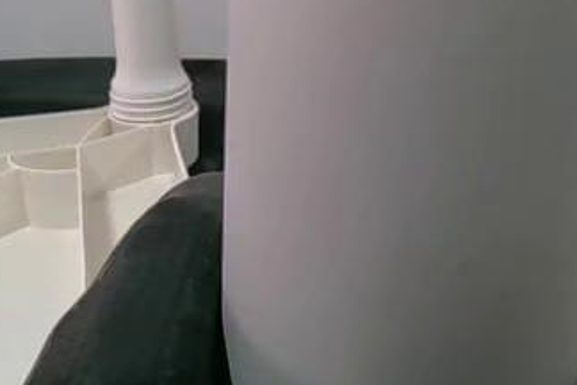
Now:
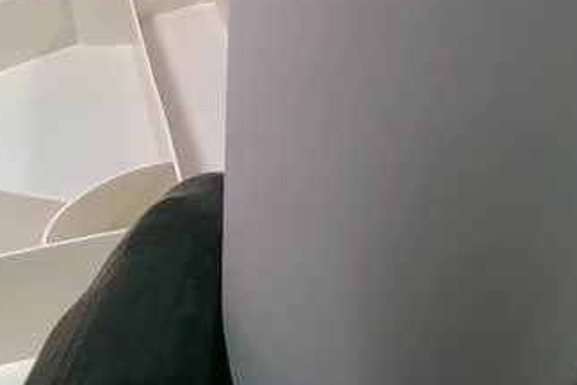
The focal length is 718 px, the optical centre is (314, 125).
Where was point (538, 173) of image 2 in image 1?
out of view
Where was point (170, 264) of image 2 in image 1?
on the gripper
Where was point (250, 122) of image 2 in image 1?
moved
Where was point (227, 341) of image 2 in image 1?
on the gripper
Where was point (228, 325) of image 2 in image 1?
on the gripper
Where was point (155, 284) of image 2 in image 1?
on the gripper
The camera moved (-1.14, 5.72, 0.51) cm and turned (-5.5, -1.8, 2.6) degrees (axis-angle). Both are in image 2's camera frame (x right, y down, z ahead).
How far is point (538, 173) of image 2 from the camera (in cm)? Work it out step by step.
In image 1: out of view, so can't triangulate
Depth by eye ≈ 5.3 cm
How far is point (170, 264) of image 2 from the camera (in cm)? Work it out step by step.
In image 1: it moves with the camera, so can't triangulate
Depth by eye ≈ 6.4 cm
